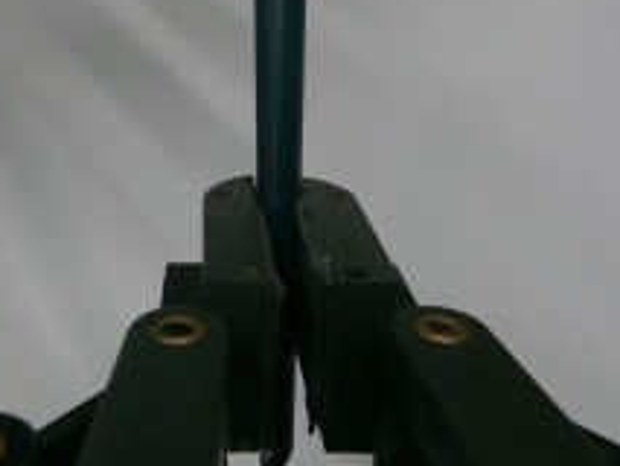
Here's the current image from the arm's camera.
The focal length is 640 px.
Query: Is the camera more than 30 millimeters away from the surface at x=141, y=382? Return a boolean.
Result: True
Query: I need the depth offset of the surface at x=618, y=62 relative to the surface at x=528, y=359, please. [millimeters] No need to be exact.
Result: Looks like 60 millimeters.
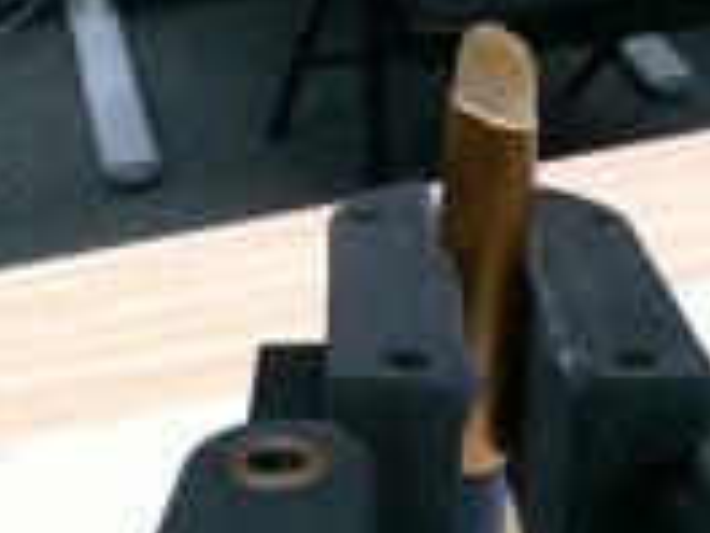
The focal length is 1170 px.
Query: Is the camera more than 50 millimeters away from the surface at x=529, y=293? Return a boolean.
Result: True
